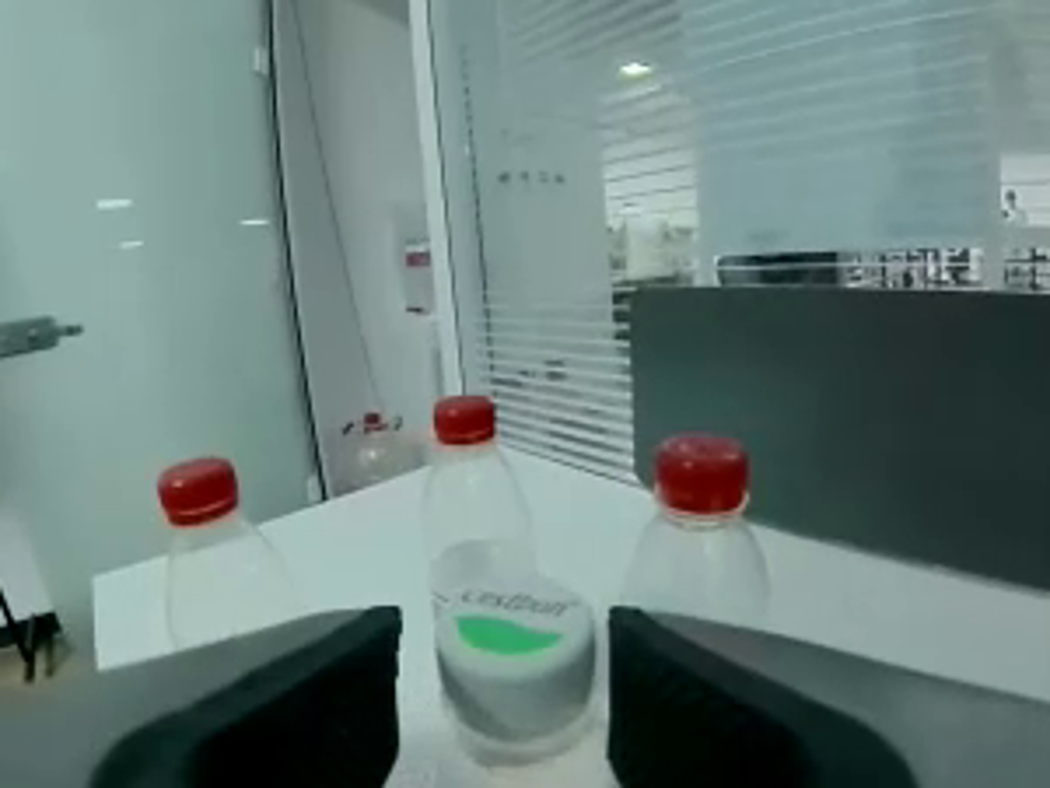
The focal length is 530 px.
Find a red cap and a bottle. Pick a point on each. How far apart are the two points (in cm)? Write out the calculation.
Red cap: pixel (701, 471), depth ≈ 17.1 cm
Bottle: pixel (701, 565), depth ≈ 17.0 cm
Gap across the image ≈ 3.4 cm
Depth gap = 17.1 - 17.0 = 0.1 cm
Distance = √(gap across the image² + depth gap²) = √(3.4² + 0.1²) = 3.4 cm
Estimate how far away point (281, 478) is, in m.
1.61
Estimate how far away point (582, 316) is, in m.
0.73
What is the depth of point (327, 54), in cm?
188.3
